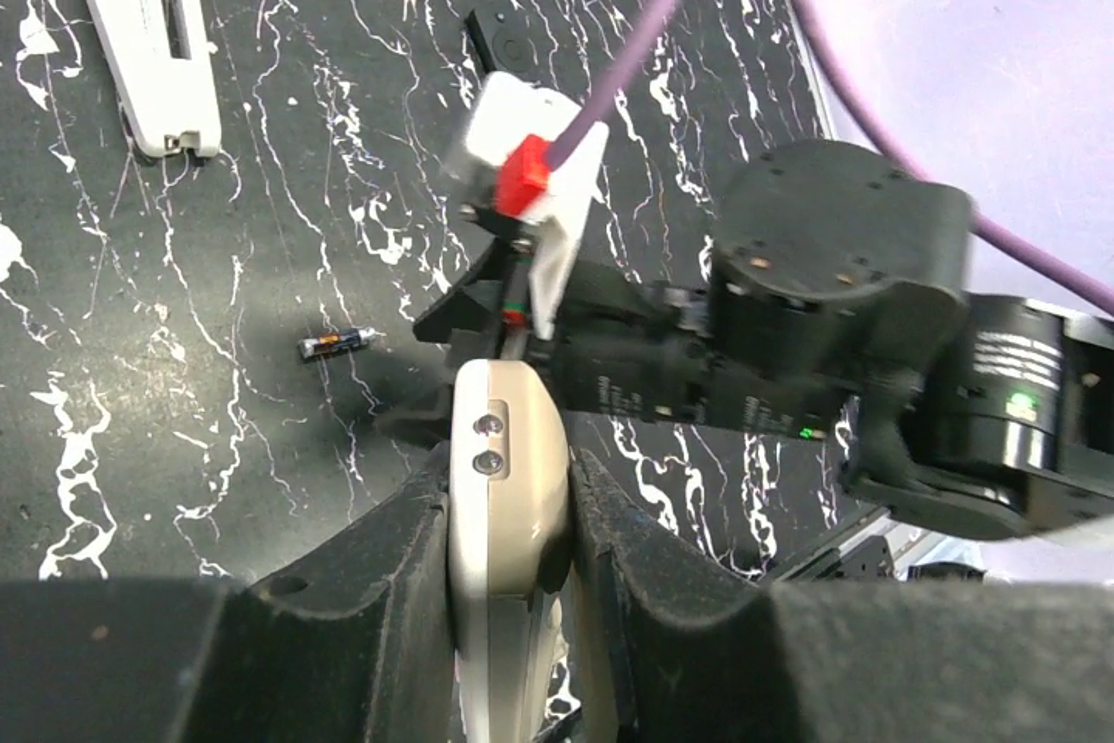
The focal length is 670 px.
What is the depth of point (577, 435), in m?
0.47
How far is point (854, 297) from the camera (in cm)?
17.4
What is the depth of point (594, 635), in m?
0.08
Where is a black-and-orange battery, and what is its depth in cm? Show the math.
Location: (339, 342)
Edges: (299, 352), (377, 334)
Apparent size = sqrt((377 - 299)^2 + (352 - 334)^2) = 80 px
Physical size: about 4.6 cm
Distance = focal length * physical size / apparent size = 670 * 4.6 / 80 = 38.5 cm
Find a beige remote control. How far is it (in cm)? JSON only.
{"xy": [502, 440], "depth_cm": 11.5}
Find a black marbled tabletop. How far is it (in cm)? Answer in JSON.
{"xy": [68, 308], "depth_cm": 31.3}
